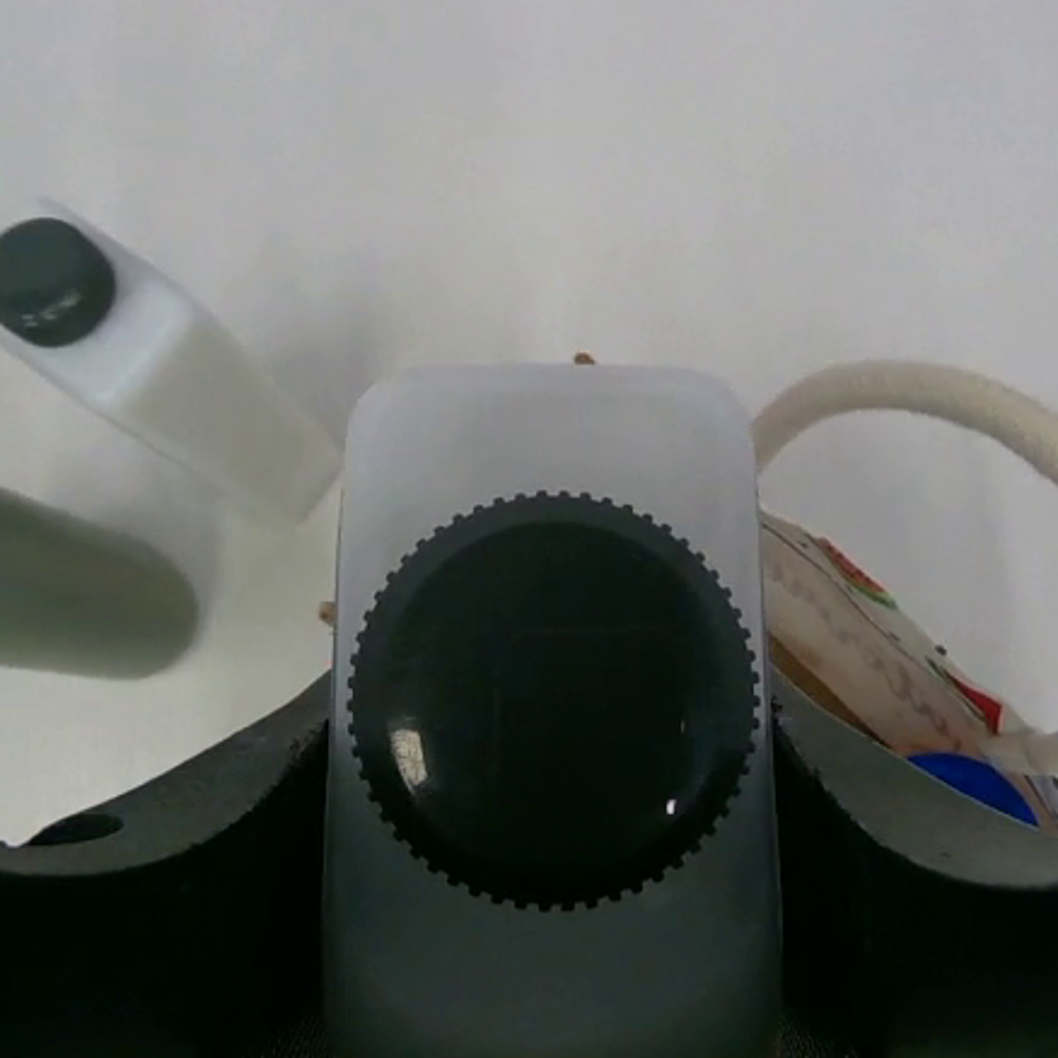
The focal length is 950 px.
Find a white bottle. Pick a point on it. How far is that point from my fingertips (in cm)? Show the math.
Where the fingertips would meet: pixel (555, 641), depth ≈ 14.9 cm
White bottle: pixel (56, 288), depth ≈ 26.6 cm
Ahead = object depth − fingertip depth = 26.6 − 14.9 = 11.7 cm
Right of the fingertips ≈ -14.5 cm
Down from the fingertips ≈ -8.4 cm
Distance = √(ahead² + right² + down²) = √(11.7² + (-14.5)² + (-8.4)²) = 20.4 cm
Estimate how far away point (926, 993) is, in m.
0.056
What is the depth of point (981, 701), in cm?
26.4
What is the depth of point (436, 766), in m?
0.085
